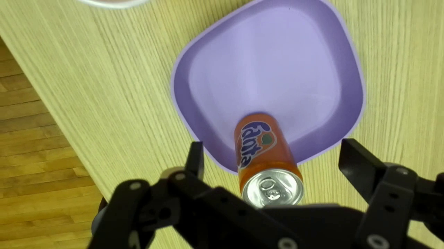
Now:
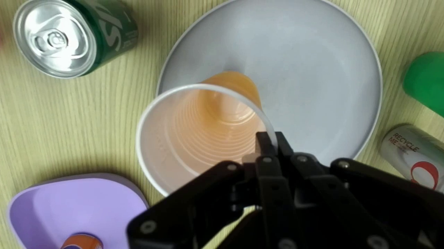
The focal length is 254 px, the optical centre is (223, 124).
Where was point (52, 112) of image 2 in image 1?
out of view
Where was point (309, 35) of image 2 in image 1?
out of view
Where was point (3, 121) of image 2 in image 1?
out of view
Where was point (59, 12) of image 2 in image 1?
out of view
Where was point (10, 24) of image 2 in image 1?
out of view
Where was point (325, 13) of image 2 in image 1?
out of view
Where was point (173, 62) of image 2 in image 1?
out of view
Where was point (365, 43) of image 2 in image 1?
out of view
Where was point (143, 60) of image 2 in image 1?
out of view
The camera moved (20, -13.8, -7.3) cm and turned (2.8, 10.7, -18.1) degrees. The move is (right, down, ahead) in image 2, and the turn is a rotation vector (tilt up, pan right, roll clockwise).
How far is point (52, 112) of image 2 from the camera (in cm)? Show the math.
In image 1: out of view, so can't triangulate
Depth by eye ≈ 30.9 cm
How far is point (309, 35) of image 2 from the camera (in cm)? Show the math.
In image 1: out of view, so can't triangulate
Depth by eye ≈ 27.8 cm
